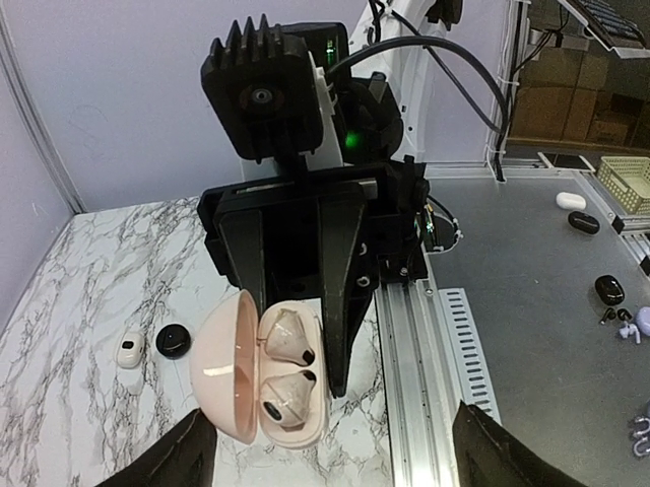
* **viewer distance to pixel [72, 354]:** 16.3 in
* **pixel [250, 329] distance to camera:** 3.9 in
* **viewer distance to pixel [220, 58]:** 3.6 in
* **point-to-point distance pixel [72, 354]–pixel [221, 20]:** 23.9 in
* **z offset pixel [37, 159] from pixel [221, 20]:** 4.1 in
